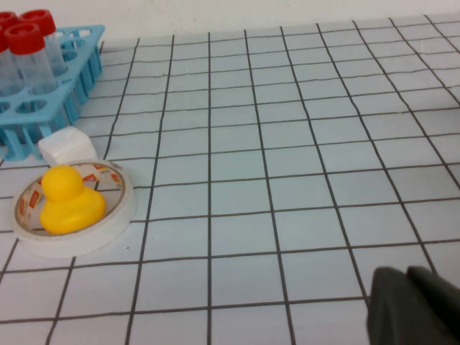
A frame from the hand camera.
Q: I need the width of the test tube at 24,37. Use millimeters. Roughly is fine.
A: 23 mm
